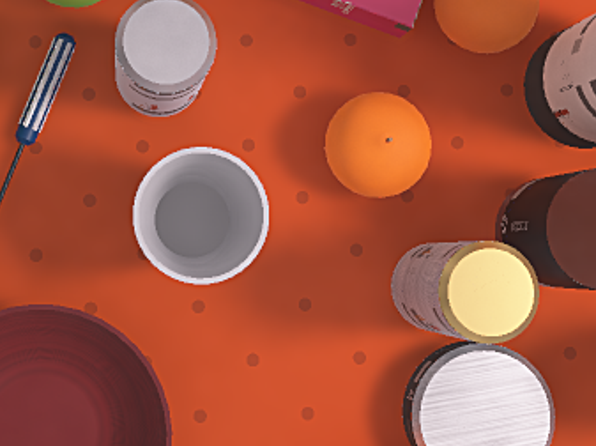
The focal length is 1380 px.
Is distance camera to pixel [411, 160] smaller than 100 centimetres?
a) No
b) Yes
b

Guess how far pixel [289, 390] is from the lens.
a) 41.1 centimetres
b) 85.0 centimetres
b

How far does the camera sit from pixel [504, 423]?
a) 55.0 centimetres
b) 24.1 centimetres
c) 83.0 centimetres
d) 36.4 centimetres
c

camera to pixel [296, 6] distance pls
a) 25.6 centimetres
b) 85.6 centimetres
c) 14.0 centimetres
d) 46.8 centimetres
b

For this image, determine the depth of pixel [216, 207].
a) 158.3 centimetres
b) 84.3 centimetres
b

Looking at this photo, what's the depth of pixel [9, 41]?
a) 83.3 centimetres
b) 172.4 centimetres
a

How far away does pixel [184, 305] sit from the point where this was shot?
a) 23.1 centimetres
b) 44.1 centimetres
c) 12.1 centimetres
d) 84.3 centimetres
d

